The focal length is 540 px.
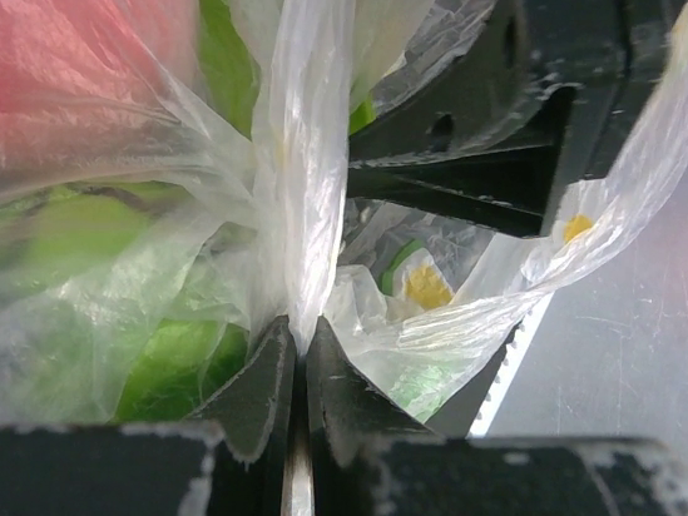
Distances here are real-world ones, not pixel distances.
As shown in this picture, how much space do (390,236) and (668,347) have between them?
268mm

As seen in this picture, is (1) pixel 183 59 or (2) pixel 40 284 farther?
(1) pixel 183 59

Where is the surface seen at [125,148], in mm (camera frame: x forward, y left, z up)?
(167, 69, 35)

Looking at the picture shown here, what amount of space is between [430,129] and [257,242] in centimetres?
6.2

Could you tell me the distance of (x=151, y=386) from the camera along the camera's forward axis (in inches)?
6.02

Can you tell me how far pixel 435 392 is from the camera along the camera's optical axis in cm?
18.3

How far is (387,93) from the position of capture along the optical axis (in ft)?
0.768

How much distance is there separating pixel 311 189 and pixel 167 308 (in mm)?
57

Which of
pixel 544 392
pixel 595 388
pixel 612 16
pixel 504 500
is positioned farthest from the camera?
pixel 595 388

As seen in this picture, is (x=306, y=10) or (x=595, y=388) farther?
(x=595, y=388)

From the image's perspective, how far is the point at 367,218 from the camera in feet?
0.751

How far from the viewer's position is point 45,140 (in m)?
0.156

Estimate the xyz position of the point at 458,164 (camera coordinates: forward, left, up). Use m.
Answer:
(0.150, -0.031, 0.025)

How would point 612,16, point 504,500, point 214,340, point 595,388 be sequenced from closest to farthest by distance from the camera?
point 504,500, point 612,16, point 214,340, point 595,388

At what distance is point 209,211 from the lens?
0.168 meters

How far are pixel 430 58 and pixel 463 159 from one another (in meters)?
0.110

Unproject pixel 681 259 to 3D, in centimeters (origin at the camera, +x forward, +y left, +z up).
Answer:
(39.9, -23.9, -0.1)

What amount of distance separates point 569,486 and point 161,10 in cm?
18.0

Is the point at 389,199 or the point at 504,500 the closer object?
the point at 504,500

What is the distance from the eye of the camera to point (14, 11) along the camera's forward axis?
0.147 m

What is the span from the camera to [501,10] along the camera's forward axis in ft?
0.290

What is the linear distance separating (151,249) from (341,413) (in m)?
0.099

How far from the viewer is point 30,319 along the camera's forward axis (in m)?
0.148
